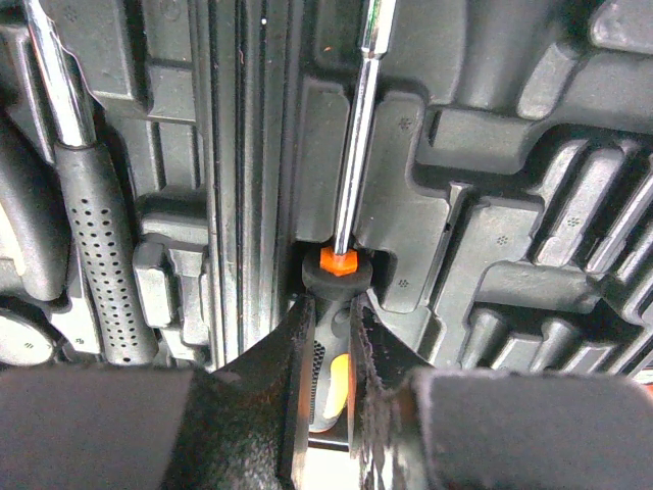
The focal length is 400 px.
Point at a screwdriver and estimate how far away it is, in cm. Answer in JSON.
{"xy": [94, 201], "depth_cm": 11.7}
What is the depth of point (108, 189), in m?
0.117
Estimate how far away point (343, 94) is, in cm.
9.6
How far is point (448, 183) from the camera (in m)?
0.111
